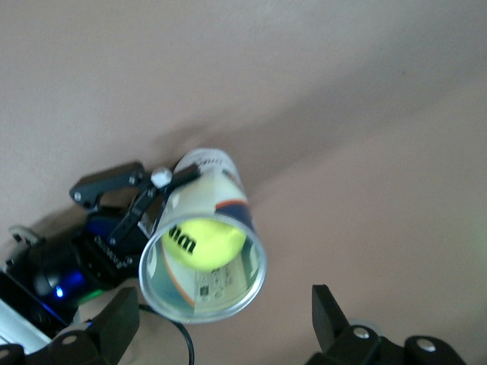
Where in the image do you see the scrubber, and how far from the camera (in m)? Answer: I can't see the scrubber here.
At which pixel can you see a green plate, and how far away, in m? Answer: No green plate in view, so I can't say.
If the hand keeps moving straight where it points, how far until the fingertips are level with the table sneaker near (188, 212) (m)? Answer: This photo doesn't show any table sneaker.
